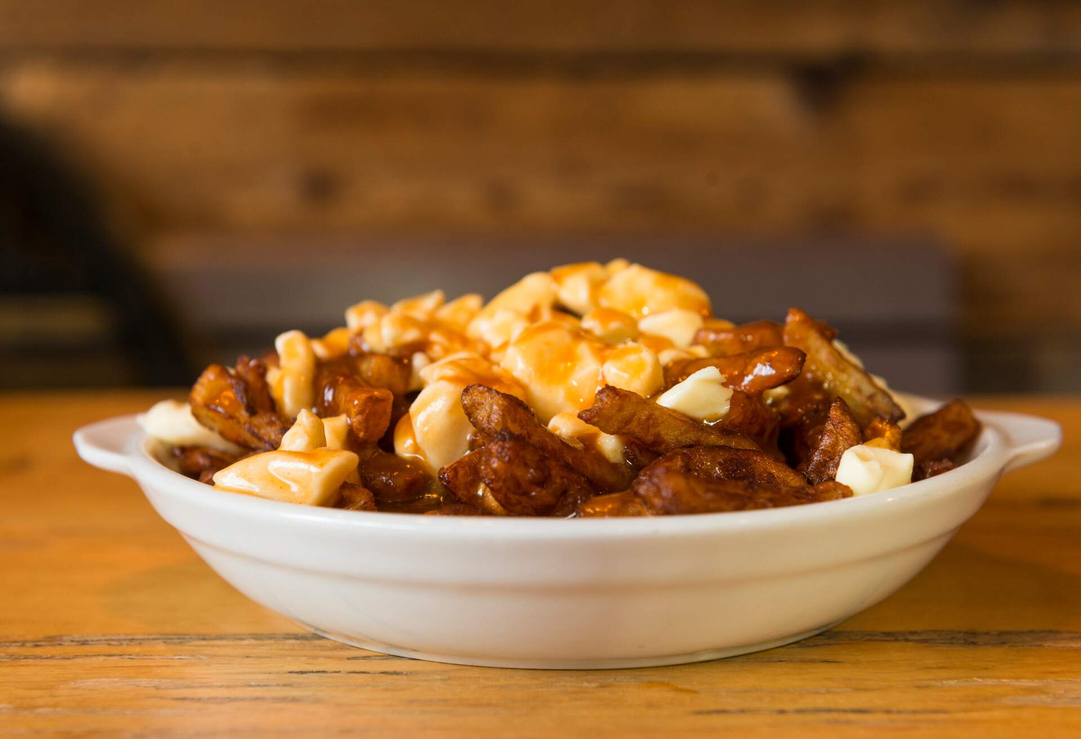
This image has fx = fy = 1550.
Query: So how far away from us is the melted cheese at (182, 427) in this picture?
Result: ~47.3 centimeters
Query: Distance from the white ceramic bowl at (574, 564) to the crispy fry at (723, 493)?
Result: ~4.6 centimeters
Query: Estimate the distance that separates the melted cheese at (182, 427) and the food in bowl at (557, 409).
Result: ~12.2 centimeters
